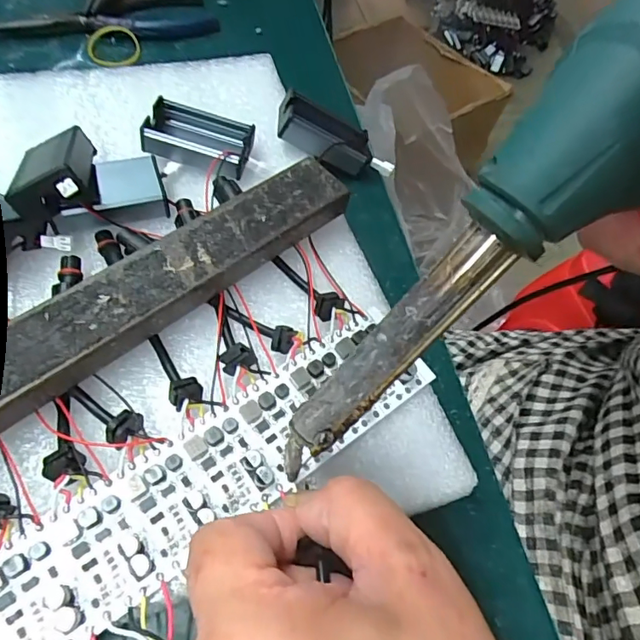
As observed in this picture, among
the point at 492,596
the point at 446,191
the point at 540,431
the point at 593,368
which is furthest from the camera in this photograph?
the point at 446,191

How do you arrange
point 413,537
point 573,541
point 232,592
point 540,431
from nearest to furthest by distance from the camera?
point 232,592 → point 413,537 → point 573,541 → point 540,431

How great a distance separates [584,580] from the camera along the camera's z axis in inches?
8.00

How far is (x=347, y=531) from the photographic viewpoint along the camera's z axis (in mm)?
145

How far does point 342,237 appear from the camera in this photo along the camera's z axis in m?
0.25

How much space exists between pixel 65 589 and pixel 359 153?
0.24 m

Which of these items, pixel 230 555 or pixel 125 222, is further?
pixel 125 222

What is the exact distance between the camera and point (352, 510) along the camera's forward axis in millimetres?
147

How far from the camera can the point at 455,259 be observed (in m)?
0.14

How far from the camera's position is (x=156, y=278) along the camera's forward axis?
200 millimetres

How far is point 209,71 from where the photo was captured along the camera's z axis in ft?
0.97

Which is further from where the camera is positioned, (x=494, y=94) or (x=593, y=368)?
(x=494, y=94)

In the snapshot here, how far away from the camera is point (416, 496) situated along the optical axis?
190 millimetres

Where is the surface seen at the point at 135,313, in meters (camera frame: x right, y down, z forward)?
(-0.069, -0.002, 0.191)

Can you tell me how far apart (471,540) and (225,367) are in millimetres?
117

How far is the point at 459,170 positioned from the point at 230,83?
1.785 ft

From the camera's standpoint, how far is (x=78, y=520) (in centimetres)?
16.7

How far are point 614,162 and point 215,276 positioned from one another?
5.62 inches

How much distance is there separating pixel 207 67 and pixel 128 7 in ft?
0.32

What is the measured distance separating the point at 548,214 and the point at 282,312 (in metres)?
0.13

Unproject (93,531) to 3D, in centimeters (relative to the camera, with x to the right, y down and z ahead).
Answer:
(-7.4, 6.9, 16.6)

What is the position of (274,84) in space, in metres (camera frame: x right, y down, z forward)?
(-0.027, -0.138, 0.297)

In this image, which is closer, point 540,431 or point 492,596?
point 492,596
